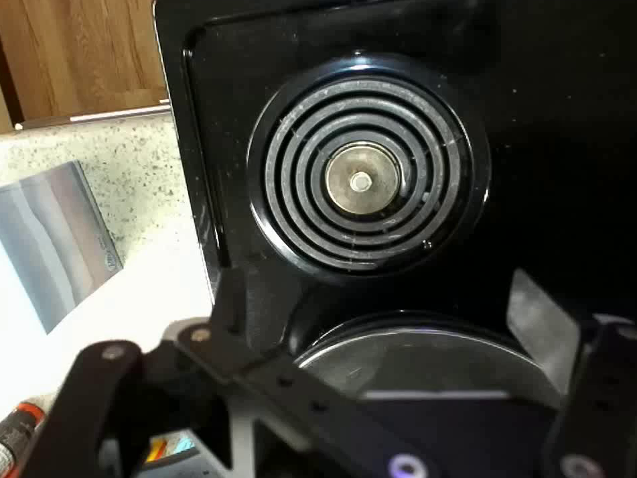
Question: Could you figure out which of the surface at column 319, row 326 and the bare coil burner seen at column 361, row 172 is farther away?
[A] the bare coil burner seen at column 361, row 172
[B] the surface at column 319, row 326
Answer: B

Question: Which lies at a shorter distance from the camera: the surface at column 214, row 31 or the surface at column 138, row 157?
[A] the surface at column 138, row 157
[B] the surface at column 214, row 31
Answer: B

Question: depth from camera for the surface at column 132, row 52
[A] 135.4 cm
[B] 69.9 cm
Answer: A

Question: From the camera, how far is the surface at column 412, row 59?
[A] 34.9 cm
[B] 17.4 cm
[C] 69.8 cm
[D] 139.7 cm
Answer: A

